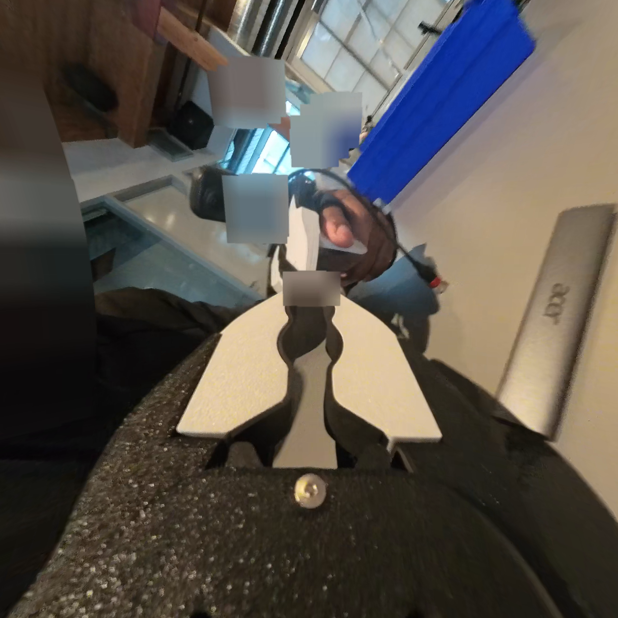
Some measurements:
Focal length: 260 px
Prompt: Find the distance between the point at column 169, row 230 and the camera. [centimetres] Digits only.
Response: 269.3

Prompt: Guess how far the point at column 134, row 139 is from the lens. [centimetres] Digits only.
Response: 298.9

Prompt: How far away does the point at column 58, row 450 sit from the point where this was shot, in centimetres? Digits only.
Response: 23.5

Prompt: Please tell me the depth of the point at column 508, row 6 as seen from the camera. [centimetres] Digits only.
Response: 31.9

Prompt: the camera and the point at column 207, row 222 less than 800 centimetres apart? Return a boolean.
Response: true

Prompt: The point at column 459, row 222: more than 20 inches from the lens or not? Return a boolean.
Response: false

